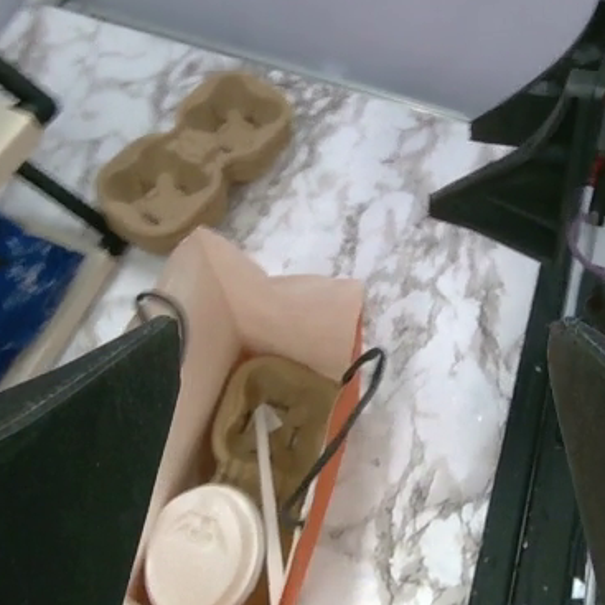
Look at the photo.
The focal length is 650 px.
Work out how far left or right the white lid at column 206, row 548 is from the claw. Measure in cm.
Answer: left 11.8
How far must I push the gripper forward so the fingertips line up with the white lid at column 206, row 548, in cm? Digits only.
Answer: 4.2
